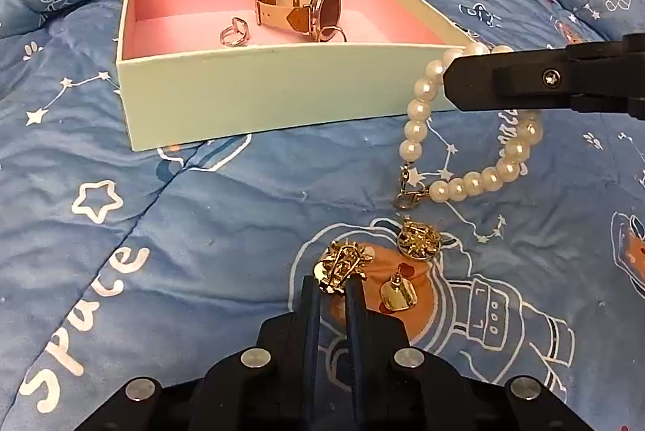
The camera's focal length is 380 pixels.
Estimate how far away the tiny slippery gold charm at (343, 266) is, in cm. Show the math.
Real span ≈ 2.2 cm
Opposite edges: (326, 292), (359, 244)
Apparent span = √((359 - 326)² + (292 - 244)²) = 58 px
Depth = focal length · real span / apparent span = 380 · 2.2 / 58 = 14.4 cm
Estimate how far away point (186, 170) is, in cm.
16.1
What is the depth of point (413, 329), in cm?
13.1
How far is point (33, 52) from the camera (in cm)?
18.1
